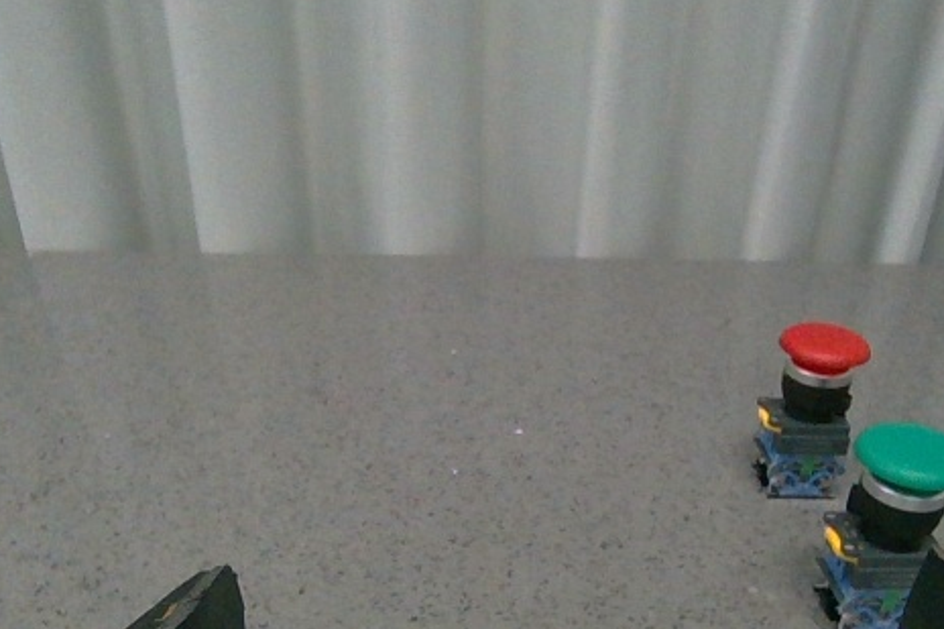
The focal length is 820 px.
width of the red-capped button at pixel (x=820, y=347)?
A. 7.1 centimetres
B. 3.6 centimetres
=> B
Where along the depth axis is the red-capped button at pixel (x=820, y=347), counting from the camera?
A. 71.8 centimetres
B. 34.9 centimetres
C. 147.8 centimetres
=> B
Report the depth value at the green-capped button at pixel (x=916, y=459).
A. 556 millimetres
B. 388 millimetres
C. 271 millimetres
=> C
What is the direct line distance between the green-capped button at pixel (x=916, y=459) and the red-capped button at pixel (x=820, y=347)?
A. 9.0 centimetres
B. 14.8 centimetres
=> A
